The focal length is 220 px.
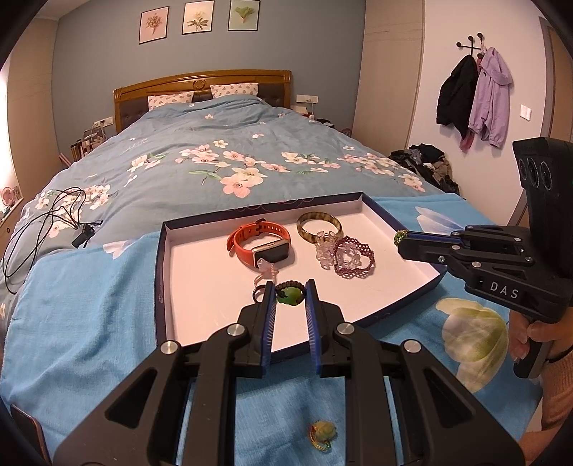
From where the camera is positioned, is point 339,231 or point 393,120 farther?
point 393,120

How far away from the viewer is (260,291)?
0.213 meters

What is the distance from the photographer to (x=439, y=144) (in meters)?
1.402

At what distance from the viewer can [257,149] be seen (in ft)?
2.828

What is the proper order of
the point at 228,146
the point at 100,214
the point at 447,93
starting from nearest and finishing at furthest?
the point at 100,214
the point at 228,146
the point at 447,93

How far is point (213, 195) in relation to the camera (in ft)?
1.517

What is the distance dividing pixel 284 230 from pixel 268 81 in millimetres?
2118

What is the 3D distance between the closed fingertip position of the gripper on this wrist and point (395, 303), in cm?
10.9

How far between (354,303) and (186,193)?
0.412m

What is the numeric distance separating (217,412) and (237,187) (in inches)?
19.35

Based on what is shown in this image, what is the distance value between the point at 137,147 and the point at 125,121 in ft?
4.394

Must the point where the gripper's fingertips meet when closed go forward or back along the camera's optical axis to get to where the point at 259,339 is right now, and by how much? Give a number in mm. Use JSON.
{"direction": "back", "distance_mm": 53}

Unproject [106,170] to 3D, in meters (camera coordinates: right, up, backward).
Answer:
(-0.770, 0.255, -0.664)

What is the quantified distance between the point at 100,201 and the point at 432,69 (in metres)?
2.329

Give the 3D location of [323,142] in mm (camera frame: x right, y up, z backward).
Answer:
(172, 441, -1032)

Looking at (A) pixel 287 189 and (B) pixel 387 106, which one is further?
(B) pixel 387 106

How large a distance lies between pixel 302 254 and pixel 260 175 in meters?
0.365

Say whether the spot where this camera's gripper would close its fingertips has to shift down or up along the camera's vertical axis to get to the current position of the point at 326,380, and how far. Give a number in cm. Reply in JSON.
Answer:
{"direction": "down", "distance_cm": 8.5}

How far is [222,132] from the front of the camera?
3.261ft

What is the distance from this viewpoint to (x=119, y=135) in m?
1.084

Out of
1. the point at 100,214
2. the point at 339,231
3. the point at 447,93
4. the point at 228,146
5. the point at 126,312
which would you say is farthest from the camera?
the point at 447,93

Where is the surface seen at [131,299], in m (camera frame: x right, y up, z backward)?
(-0.165, -0.071, -0.179)

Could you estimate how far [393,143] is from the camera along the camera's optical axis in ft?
6.253

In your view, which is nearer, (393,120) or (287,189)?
(287,189)

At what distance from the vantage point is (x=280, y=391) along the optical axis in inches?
5.38

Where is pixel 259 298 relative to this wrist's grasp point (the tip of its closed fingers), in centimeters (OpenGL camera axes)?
(-2.8, -3.1, -7.6)

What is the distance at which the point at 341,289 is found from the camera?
22.3 cm
